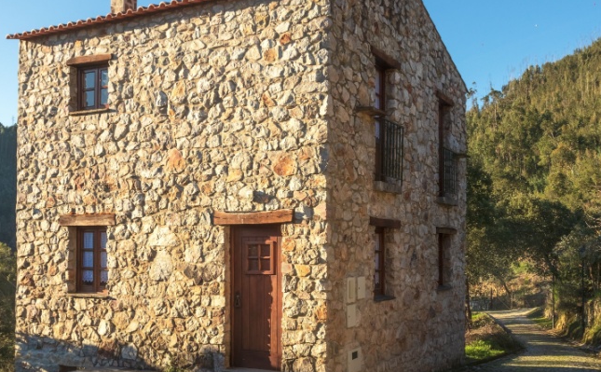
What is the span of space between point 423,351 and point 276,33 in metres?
5.80

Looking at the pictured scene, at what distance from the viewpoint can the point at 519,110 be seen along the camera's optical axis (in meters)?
47.3

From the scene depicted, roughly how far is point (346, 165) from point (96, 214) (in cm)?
410

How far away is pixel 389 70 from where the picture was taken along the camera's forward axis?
986 cm

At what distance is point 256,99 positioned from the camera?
8643 millimetres

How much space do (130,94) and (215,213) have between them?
8.07 feet

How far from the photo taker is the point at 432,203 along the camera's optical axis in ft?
36.9

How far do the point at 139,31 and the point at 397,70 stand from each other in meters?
4.00

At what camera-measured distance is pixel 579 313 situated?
70.5 ft

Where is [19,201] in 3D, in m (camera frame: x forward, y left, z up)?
(10.70, 4.70, -0.27)

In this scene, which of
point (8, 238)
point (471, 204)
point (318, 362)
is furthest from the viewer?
point (8, 238)

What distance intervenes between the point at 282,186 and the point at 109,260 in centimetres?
323

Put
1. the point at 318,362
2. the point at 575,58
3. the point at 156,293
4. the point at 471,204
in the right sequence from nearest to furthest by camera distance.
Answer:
the point at 318,362
the point at 156,293
the point at 471,204
the point at 575,58

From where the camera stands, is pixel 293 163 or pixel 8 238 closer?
pixel 293 163

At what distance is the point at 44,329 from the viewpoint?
10.4 metres

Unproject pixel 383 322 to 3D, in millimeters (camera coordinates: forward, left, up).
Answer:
(9271, -1215, -1991)

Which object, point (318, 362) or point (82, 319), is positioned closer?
point (318, 362)

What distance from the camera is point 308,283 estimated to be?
8.03 metres

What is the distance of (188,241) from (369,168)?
276 centimetres

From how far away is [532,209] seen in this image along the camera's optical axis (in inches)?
968

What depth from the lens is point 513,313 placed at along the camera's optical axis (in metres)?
33.3

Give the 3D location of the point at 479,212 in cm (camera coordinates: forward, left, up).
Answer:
(1935, -547, -80)

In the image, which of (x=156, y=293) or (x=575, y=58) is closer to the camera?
(x=156, y=293)
